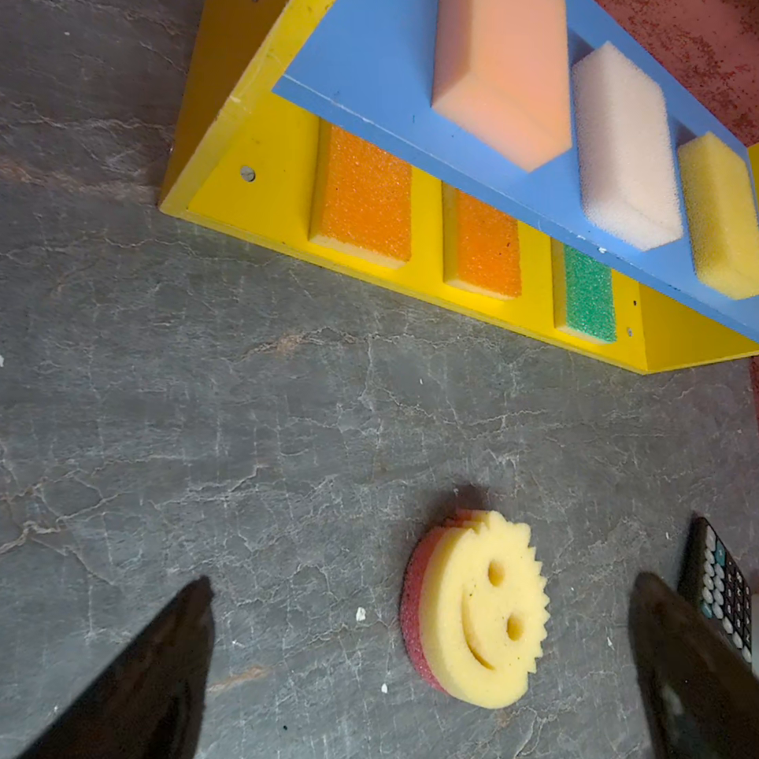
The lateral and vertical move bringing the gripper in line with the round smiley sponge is 4.0 centimetres right and 22.9 centimetres down.
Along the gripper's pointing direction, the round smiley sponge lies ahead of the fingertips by 15.5 centimetres.
